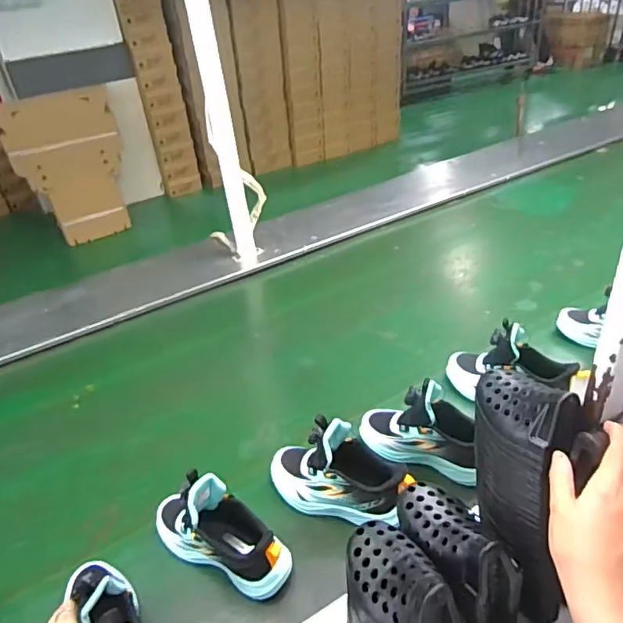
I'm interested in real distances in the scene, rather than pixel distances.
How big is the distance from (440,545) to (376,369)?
47.1cm

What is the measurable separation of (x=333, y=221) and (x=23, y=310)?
77.1 cm

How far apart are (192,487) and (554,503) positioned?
1.254 ft

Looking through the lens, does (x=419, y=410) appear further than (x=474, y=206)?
No

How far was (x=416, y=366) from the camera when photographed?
919 millimetres

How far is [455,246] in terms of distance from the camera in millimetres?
1277

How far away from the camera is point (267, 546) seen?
0.572m

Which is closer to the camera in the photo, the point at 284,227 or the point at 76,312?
the point at 76,312

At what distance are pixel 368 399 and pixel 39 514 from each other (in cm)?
52.7

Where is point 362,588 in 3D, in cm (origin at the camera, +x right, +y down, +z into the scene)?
(4.7, 25.5, 47.5)

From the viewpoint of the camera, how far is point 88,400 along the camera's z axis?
2.984 feet

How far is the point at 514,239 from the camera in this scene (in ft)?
4.180

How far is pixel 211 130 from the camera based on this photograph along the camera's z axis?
110.3 cm

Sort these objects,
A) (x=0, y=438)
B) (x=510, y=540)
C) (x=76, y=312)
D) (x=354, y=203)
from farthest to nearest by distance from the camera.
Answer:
(x=354, y=203)
(x=76, y=312)
(x=0, y=438)
(x=510, y=540)

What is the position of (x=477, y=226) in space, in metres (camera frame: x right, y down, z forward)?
(0.438, -0.224, 1.357)

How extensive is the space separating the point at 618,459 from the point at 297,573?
39.0 centimetres

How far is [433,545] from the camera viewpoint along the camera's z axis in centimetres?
49.0

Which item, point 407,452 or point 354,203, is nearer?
point 407,452

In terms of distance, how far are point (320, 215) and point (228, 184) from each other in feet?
1.094

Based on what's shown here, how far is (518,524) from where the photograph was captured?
1.766 feet

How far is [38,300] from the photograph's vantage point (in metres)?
1.150

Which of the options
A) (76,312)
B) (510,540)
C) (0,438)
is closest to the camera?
(510,540)

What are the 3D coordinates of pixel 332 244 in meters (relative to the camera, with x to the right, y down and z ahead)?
(0.052, -0.168, 1.292)
